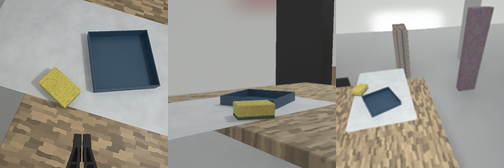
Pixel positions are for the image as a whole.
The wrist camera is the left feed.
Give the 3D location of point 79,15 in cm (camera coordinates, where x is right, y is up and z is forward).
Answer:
(-1.3, 20.5, 46.2)

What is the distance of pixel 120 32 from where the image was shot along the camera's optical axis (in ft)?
1.42

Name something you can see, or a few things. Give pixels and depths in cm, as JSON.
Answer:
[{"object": "sponge", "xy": [59, 87], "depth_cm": 36.1}, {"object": "tray", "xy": [122, 61], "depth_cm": 42.7}]

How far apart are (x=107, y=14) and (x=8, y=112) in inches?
34.51

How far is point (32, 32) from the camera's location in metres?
0.43

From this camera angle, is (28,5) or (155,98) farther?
(28,5)

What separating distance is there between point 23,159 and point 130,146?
9.75 inches

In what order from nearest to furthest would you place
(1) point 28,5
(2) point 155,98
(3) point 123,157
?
(3) point 123,157, (2) point 155,98, (1) point 28,5

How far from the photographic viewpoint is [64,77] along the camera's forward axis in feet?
1.21

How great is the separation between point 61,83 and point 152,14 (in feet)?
1.20

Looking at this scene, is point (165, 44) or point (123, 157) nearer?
point (123, 157)

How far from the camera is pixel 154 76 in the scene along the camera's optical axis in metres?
0.41

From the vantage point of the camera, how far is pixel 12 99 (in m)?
1.04

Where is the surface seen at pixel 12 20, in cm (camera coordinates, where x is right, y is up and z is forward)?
(-20.2, 17.9, 43.8)

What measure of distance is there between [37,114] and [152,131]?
0.927 feet

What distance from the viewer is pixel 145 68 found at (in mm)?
427

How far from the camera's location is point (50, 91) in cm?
35.6

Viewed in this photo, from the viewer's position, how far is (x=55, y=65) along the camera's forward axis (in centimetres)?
41.0
